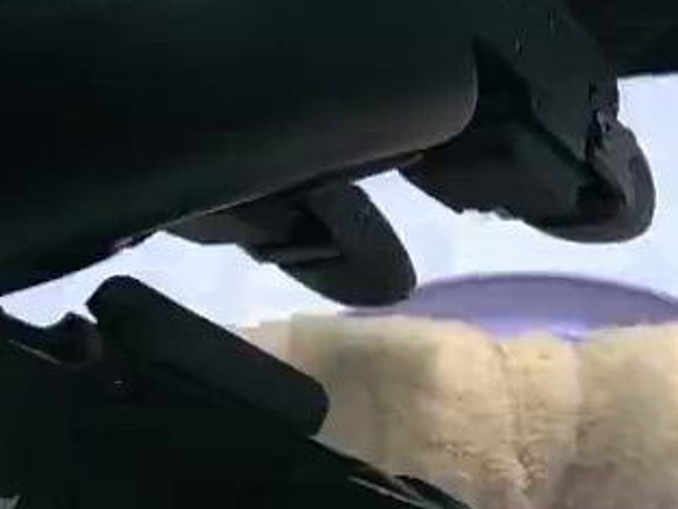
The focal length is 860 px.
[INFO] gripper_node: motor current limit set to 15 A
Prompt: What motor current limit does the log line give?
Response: The motor current limit is 15 A.

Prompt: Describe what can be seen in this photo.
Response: Dark gripper parts fill the top and left of the view, mostly in shadow. At the lower right is a fluffy beige item that looks like a towel, with a rounded purple object behind it. The background is a pale, nearly white area.

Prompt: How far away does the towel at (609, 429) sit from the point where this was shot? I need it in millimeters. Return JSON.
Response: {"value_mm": 207}

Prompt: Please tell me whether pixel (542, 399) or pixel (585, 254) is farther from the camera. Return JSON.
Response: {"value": "pixel (585, 254)"}

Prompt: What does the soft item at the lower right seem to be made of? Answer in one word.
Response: Fabric

